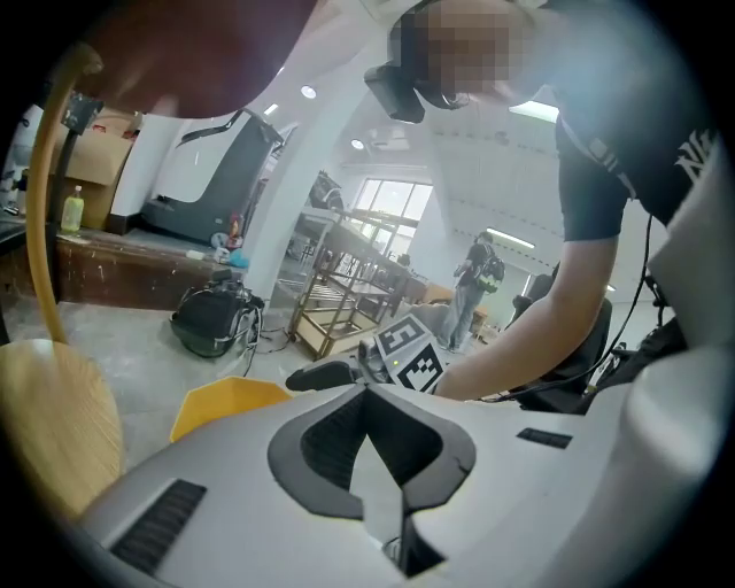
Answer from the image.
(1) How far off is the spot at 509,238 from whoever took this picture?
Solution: about 330.1 cm
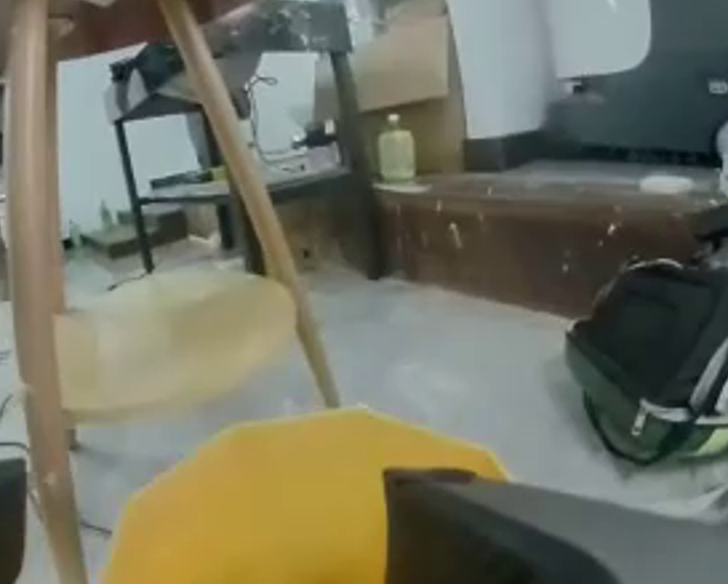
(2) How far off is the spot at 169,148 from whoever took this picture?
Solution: about 302.0 cm
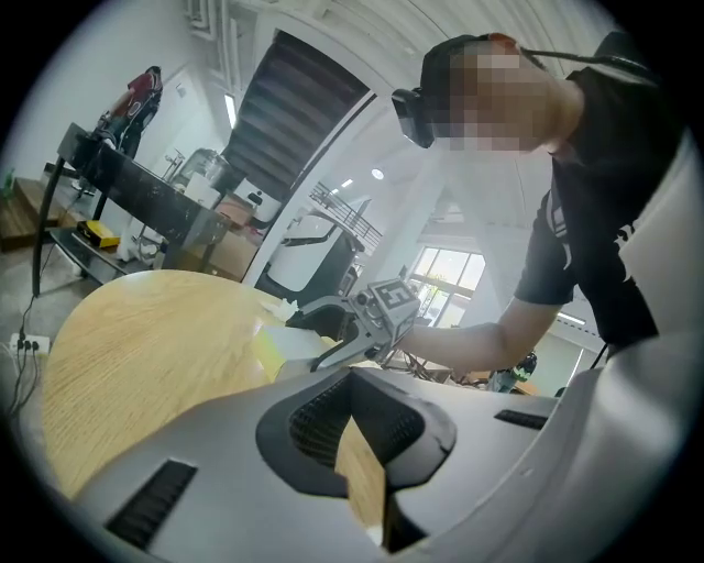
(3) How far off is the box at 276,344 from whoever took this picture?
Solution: about 17.3 cm
